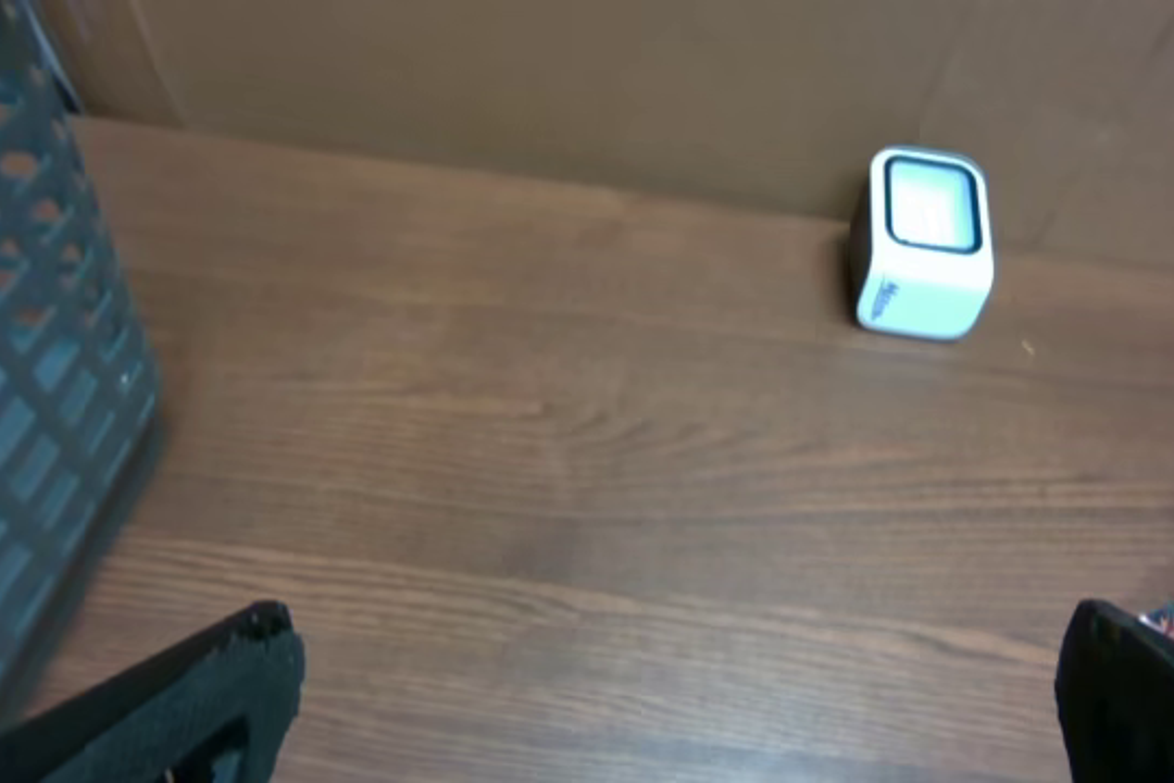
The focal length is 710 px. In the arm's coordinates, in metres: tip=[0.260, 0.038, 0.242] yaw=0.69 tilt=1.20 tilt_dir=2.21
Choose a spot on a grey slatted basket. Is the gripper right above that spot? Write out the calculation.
Grey slatted basket: at (48, 362)
Going straight down, the gripper lands: below the image
Error right in the image ≈ -0.225 m
Error up in the image ≈ 0.160 m
Image right, in the arm's axes = (cos(yaw), sin(yaw)) = (cos(0.69), sin(0.69)) = (0.771, 0.637)
Image up, in the arm's axes = (-sin(yaw), cos(yaw)) = (-0.637, 0.771)
Move = error right × image right + error up × image up = -0.225 × (0.771, 0.637) + 0.160 × (-0.637, 0.771) = (-0.275, -0.020) m
Target = tip + move = (0.260, 0.038) + (-0.275, -0.020) = (-0.015, 0.018) m
Length of the move = √((-0.275)² + (-0.020)²) = 0.276 m
Lined up (within 0.02 m)? 0.276 ≥ 0.02, so no
